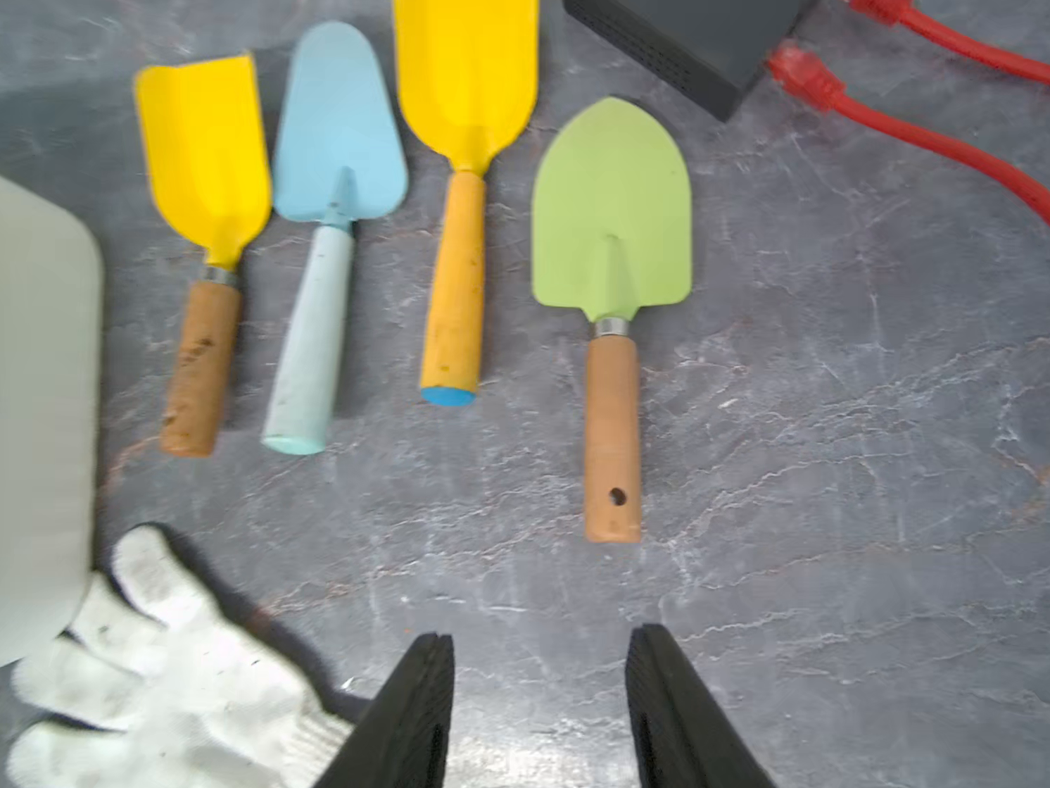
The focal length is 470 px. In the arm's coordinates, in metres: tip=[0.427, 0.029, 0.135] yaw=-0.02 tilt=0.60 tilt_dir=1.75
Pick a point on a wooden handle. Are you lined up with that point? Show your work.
Wooden handle: at (613, 428)
Going straight down, the gripper lands at: (578, 551)
Gap right in the image: about 0.016 m
Gap up in the image: about 0.051 m
Image right, in the arm's axes = (cos(yaw), sin(yaw)) = (cos(-0.02), sin(-0.02)) = (1.000, -0.020)
Image up, in the arm's axes = (-sin(yaw), cos(yaw)) = (0.020, 1.000)
Move = gap right * image right + gap up * image up = 0.016 * (1.000, -0.020) + 0.051 * (0.020, 1.000) = (0.017, 0.051) m
New position = tip + move = (0.427, 0.029) + (0.017, 0.051) = (0.444, 0.080) m
Distance to move = sqrt(0.017^2 + 0.051^2) = 0.054 m
Lined up (within 0.02 m)? 0.054 >= 0.02, so no
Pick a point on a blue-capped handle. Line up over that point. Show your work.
Blue-capped handle: at (454, 294)
Going straight down, the gripper lands at: (578, 551)
Gap right in the image: about -0.053 m
Gap up in the image: about 0.107 m
Image right, in the arm's axes = (cos(yaw), sin(yaw)) = (cos(-0.02), sin(-0.02)) = (1.000, -0.020)
Image up, in the arm's axes = (-sin(yaw), cos(yaw)) = (0.020, 1.000)
Move = gap right * image right + gap up * image up = -0.053 * (1.000, -0.020) + 0.107 * (0.020, 1.000) = (-0.051, 0.108) m
New position = tip + move = (0.427, 0.029) + (-0.051, 0.108) = (0.376, 0.137) m
Distance to move = sqrt((-0.051)^2 + 0.108^2) = 0.119 m
Already lined up (within 0.02 m)? 0.119 >= 0.02, so no
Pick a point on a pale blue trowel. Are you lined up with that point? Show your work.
Pale blue trowel: at (338, 129)
Going straight down, the gripper lands at: (578, 551)
Gap right in the image: about -0.121 m
Gap up in the image: about 0.196 m
Image right, in the arm's axes = (cos(yaw), sin(yaw)) = (cos(-0.02), sin(-0.02)) = (1.000, -0.020)
Image up, in the arm's axes = (-sin(yaw), cos(yaw)) = (0.020, 1.000)
Move = gap right * image right + gap up * image up = -0.121 * (1.000, -0.020) + 0.196 * (0.020, 1.000) = (-0.117, 0.198) m
New position = tip + move = (0.427, 0.029) + (-0.117, 0.198) = (0.310, 0.227) m
Distance to move = sqrt((-0.117)^2 + 0.198^2) = 0.230 m
Lined up (within 0.02 m)? 0.230 >= 0.02, so no
